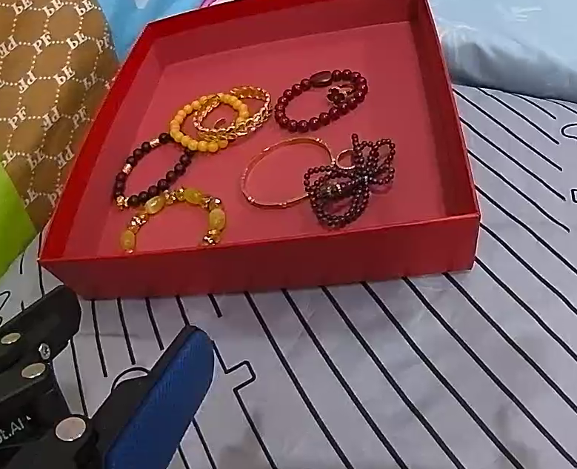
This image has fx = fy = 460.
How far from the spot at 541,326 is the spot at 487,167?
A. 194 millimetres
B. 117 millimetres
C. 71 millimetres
B.
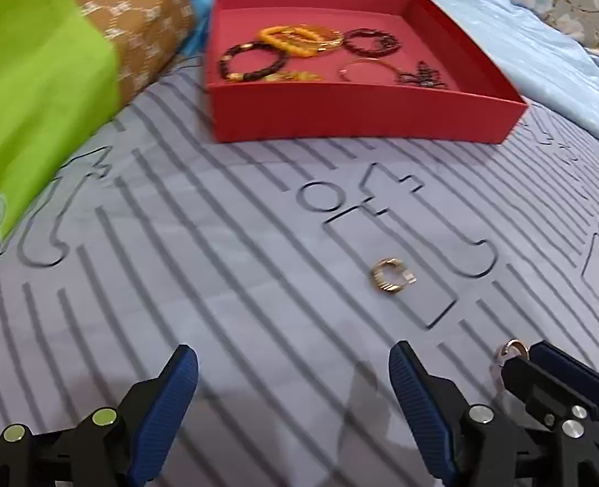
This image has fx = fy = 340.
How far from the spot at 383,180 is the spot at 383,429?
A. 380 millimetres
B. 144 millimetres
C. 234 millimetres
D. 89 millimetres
B.
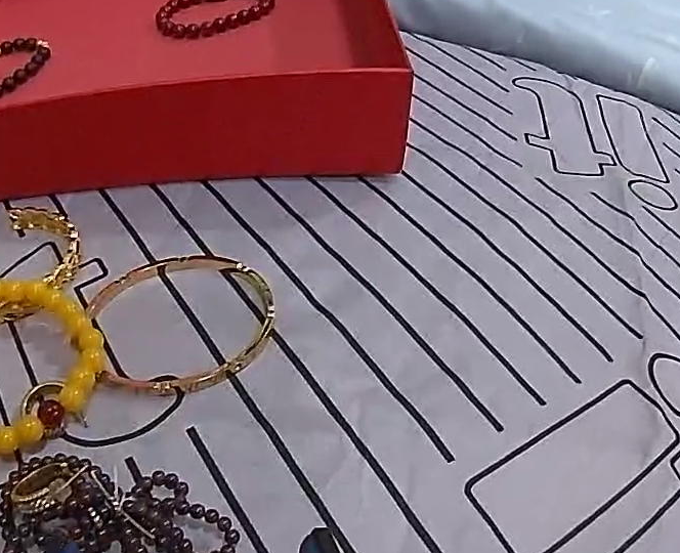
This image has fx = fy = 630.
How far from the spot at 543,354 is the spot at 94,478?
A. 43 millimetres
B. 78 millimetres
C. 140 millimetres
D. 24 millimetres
C.
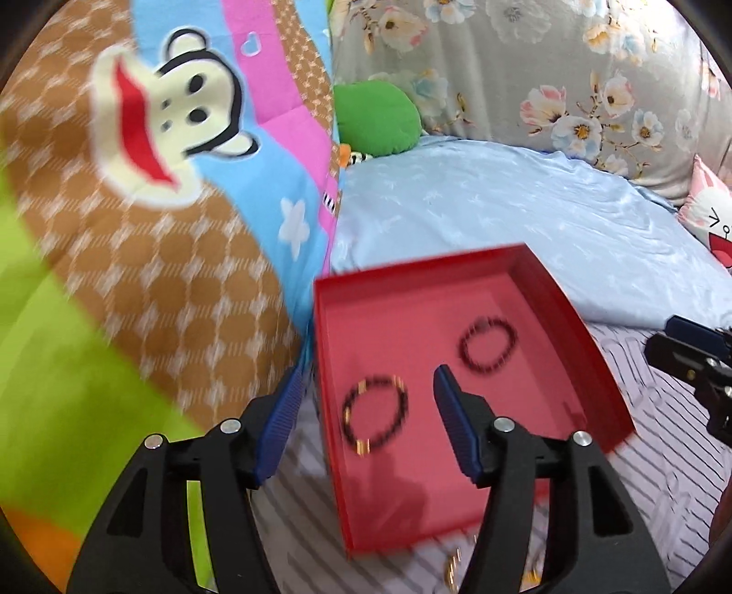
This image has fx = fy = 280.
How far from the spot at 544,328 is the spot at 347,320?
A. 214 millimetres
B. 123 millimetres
A.
